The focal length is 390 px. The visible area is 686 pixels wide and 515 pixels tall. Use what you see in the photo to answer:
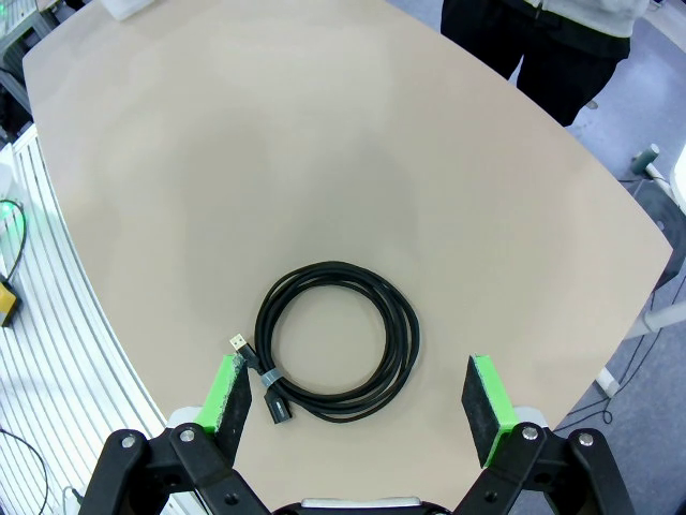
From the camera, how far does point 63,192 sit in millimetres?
455

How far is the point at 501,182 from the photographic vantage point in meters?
0.421

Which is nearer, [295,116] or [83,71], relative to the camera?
[295,116]

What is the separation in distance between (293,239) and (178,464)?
1.090ft

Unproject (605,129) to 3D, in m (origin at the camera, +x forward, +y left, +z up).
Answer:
(1.480, -1.234, 0.647)

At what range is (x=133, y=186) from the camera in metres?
0.448

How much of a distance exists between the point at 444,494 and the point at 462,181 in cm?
33.3

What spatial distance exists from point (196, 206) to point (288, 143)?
0.437ft

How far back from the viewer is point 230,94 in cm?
48.3

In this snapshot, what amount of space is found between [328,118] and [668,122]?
2.144 metres

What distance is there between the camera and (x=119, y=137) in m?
0.476

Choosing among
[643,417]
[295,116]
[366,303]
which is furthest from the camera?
[643,417]

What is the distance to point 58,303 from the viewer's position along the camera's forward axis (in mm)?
559

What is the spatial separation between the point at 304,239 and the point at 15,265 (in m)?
0.648

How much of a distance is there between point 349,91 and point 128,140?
317 mm

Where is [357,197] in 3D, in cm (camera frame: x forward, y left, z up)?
(42.3, -1.4, 7.4)

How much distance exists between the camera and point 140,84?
20.00 inches

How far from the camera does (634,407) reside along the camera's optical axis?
1088mm

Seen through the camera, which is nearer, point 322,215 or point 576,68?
point 322,215

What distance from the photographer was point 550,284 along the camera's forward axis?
382mm

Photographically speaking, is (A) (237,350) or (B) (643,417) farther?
(B) (643,417)

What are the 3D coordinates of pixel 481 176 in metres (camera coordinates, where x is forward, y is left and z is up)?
(0.424, -0.158, 0.103)

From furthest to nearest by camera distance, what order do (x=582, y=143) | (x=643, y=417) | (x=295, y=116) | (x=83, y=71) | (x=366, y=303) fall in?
(x=582, y=143) > (x=643, y=417) > (x=83, y=71) > (x=295, y=116) > (x=366, y=303)
